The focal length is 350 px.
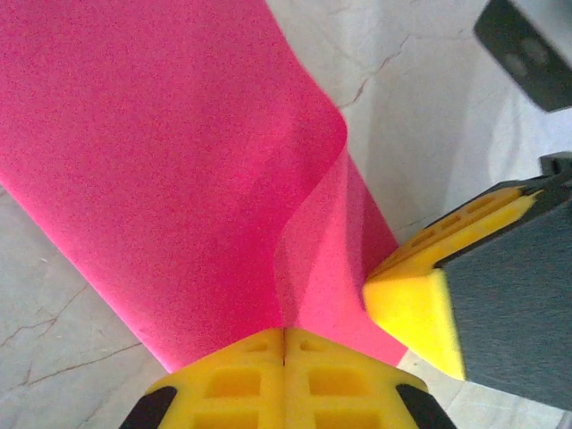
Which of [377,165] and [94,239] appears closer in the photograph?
[94,239]

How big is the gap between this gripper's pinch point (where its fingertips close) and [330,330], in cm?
3.7

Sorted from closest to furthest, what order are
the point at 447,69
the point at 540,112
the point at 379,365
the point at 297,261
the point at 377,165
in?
the point at 379,365
the point at 297,261
the point at 377,165
the point at 447,69
the point at 540,112

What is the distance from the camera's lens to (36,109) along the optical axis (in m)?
0.08

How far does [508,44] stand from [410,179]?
59mm

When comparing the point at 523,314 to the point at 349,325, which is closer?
the point at 523,314

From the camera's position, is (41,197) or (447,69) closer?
(41,197)

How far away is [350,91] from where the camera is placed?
0.14 m

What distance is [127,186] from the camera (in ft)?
0.30

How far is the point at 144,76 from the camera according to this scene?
9.5 cm

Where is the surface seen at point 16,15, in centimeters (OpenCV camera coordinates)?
(-6.1, -4.6, 8.1)

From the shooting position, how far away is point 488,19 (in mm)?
116

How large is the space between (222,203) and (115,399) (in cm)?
5.8

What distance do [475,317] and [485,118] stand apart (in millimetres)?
134

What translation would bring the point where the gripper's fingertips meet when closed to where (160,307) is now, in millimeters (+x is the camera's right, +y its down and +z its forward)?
(-33, -10, 2)

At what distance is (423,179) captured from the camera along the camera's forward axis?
15.7 cm

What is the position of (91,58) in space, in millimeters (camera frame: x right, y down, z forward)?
(-48, -40, 89)

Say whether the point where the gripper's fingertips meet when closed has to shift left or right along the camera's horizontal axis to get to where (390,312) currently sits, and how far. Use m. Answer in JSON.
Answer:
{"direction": "right", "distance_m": 0.037}

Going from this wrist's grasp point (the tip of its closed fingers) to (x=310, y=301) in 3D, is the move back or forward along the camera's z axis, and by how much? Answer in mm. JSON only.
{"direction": "forward", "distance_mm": 28}

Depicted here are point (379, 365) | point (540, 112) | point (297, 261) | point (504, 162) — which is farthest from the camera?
point (540, 112)

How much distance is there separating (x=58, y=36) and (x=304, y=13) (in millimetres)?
80

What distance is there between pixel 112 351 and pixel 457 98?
183mm

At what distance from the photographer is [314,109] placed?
0.13 metres

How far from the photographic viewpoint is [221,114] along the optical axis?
4.21 inches

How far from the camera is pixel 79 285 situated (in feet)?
0.28

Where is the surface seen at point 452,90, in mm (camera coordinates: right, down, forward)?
(85, -62, 173)

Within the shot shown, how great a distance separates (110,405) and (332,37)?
0.14 m
